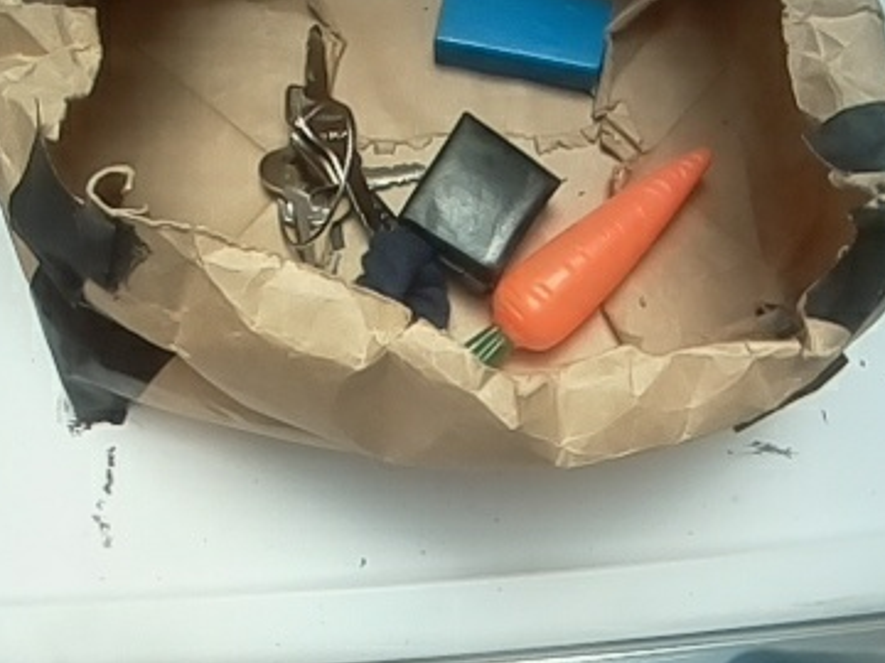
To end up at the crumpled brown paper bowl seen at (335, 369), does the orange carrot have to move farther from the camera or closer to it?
Closer
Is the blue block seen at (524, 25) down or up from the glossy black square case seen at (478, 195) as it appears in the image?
Up
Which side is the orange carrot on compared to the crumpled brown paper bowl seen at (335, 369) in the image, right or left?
Right
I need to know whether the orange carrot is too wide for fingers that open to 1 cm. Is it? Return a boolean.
True
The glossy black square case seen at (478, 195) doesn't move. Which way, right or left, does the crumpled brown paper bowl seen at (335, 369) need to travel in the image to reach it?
Right
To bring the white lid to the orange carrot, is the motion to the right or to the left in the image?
Right
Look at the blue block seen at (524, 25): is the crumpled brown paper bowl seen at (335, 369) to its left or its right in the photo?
Left
